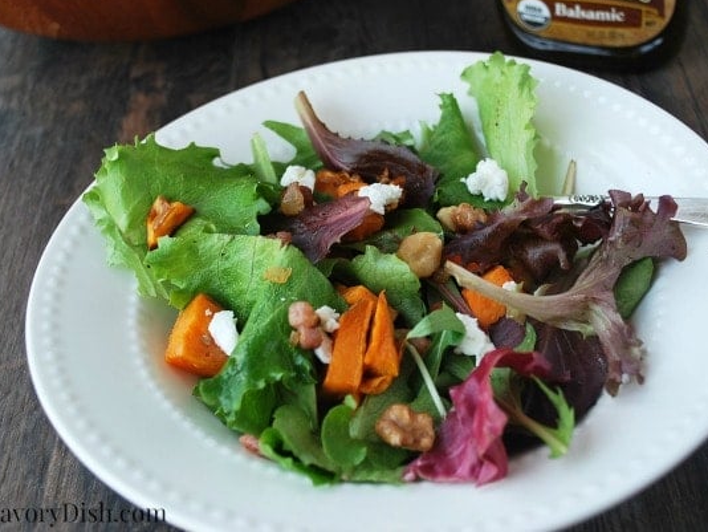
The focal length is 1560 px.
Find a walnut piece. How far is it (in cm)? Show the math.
Location: (406, 429)
Opposite edges: (378, 419), (435, 438)
Size in pixels = sqrt((435 - 378)^2 + (438 - 419)^2) = 60 px
True size ≈ 1.9 cm
Depth = focal length * true size / size in pixels = 1560 * 1.9 / 60 = 49.4 cm
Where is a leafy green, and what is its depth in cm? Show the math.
Location: (255, 312)
Opposite edges: (220, 235), (279, 402)
Size in pixels = sqrt((279 - 220)^2 + (402 - 235)^2) = 177 px
True size ≈ 5.9 cm
Depth = focal length * true size / size in pixels = 1560 * 5.9 / 177 = 52.0 cm
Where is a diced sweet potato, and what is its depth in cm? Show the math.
Location: (195, 338)
Opposite edges: (195, 373), (196, 295)
Size in pixels = sqrt((196 - 195)^2 + (373 - 295)^2) = 78 px
True size ≈ 2.7 cm
Depth = focal length * true size / size in pixels = 1560 * 2.7 / 78 = 54.0 cm
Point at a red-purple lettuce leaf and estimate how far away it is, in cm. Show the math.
Location: (599, 284)
Opposite edges: (549, 324), (674, 212)
Size in pixels = sqrt((674 - 549)^2 + (324 - 212)^2) = 168 px
True size ≈ 5.6 cm
Depth = focal length * true size / size in pixels = 1560 * 5.6 / 168 = 52.0 cm
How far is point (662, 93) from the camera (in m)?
0.691
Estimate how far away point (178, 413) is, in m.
0.508
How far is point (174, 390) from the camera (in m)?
0.520
